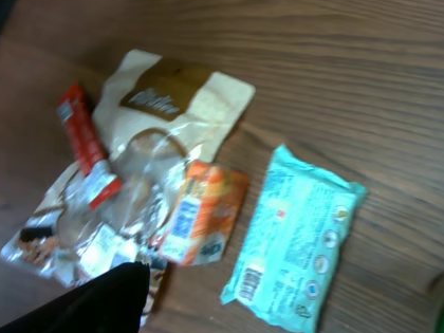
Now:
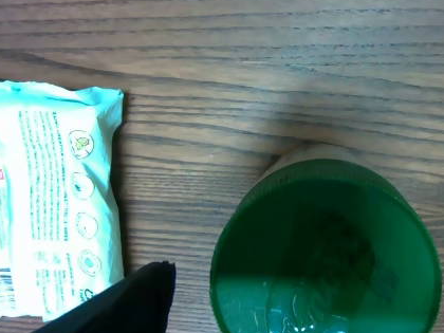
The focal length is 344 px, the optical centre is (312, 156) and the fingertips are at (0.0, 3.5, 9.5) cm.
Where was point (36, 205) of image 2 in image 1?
[296, 240]
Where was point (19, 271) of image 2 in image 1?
[266, 277]
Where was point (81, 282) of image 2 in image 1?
[301, 300]
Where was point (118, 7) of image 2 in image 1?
[378, 138]
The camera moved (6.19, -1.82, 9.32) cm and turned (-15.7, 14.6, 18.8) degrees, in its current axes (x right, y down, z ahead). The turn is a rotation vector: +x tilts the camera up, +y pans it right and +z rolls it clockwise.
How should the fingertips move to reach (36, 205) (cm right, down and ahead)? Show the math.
In image 1: (296, 240)
Lens distortion: small
With the camera's turn undone = (296, 240) rotated by (15.7, -14.6, -18.8) degrees = (221, 162)
Disparity in x = 221 - 36 = 185 px
Pixels from centre = 221 - 312 = -91 px
Depth = (focal length * move right - pixels from centre * move ahead) / disparity = (344 * 6.19 - (-91) * 9.32) / 185 = (2129.36 - (-848.12)) / 185 = 2977.48 / 185 = 16.1 cm
Right of the camera ≈ -13.1 cm
Down from the camera ≈ 2.4 cm
Offset = (right, down, depth) - fingertips = (-13.1, 2.4, 16.1) - (0.0, 3.5, 9.5) = (-13.1, -1.1, 6.6) cm
Would the fingertips close on that exact spot? no
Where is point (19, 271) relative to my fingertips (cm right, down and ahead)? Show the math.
In image 1: (266, 277)
Lens distortion: small
With the camera's turn undone = (266, 277) rotated by (15.7, -14.6, -18.8) degrees = (206, 205)
Disparity in x = 206 - 19 = 187 px
Pixels from centre = 206 - 312 = -106 px
Depth = (focal length * move right - pixels from centre * move ahead) / disparity = (344 * 6.19 - (-106) * 9.32) / 187 = (2129.36 - (-987.92)) / 187 = 3117.28 / 187 = 16.7 cm
Right of the camera ≈ -14.4 cm
Down from the camera ≈ 5.7 cm
Offset = (right, down, depth) - fingertips = (-14.4, 5.7, 16.7) - (0.0, 3.5, 9.5) = (-14.4, 2.2, 7.2) cm
Would the fingertips close on that exact spot? no
